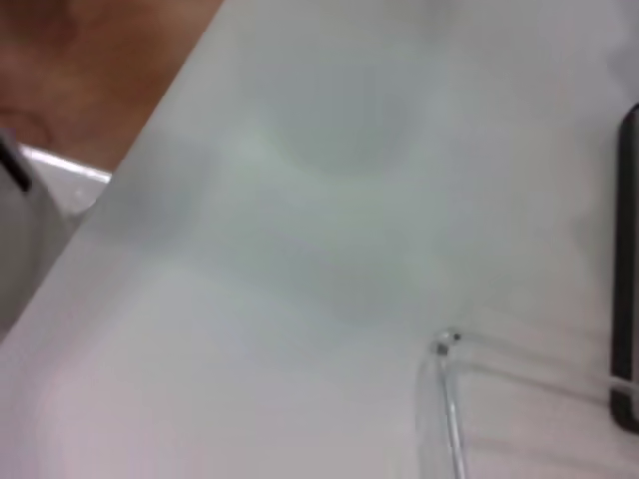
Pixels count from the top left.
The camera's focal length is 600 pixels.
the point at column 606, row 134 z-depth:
337 millimeters.
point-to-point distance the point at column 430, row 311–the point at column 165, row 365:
121 millimeters.
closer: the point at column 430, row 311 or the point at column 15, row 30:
The point at column 430, row 311.
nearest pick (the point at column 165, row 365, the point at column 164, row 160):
The point at column 165, row 365.
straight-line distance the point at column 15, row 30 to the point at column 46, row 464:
1137 millimeters.
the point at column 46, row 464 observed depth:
238 millimeters.
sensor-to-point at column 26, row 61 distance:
1126 millimeters.
